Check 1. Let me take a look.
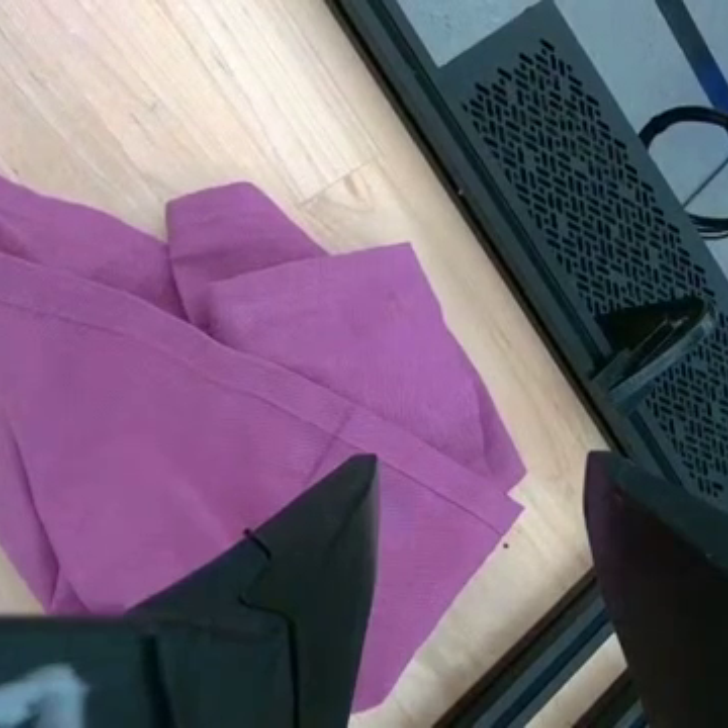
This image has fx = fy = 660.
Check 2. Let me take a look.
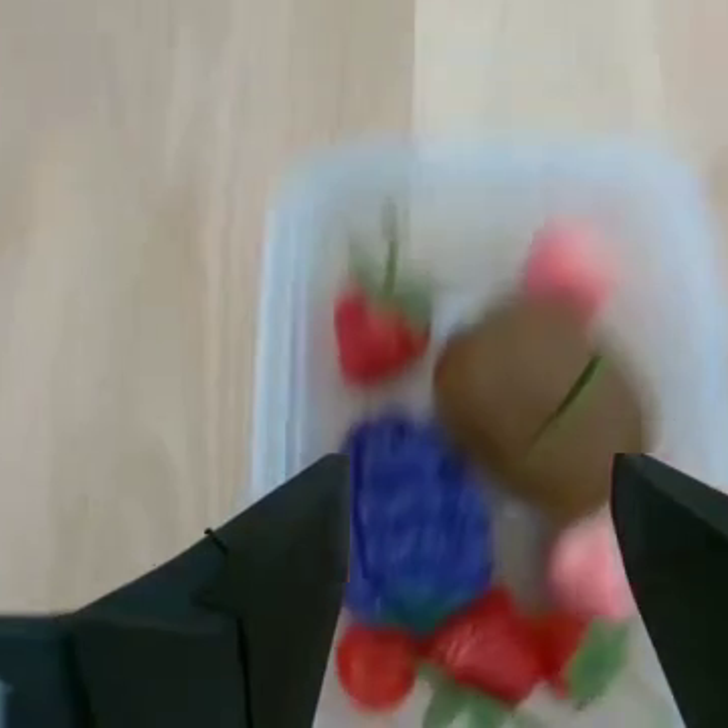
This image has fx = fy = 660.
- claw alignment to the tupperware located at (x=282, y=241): left by 0.06 m, up by 0.02 m
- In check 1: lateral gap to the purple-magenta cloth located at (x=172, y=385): left by 0.10 m
